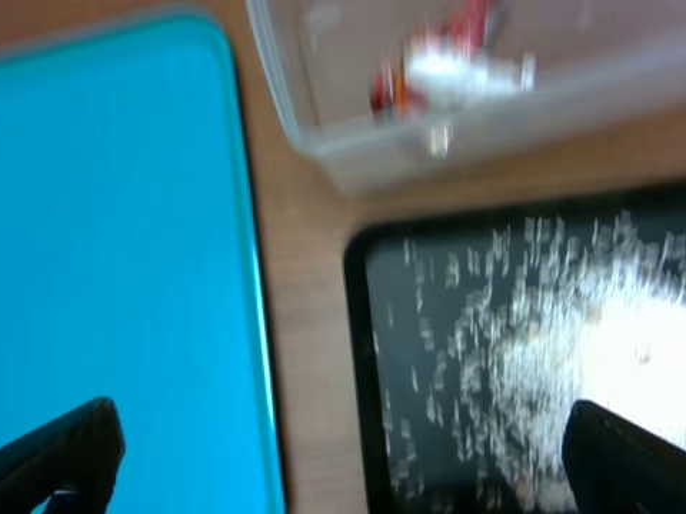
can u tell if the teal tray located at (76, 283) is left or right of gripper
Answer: Left.
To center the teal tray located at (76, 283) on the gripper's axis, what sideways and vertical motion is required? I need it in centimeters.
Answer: 20.2 centimeters to the left and 9.4 centimeters down.
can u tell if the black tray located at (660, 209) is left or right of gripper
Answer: Right.
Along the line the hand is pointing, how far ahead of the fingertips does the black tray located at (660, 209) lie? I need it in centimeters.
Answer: 21.2 centimeters.
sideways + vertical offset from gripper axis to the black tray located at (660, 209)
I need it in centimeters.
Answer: 20.5 centimeters to the right and 2.5 centimeters down.
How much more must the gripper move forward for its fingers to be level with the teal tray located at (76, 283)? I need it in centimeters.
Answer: 23.7 centimeters.
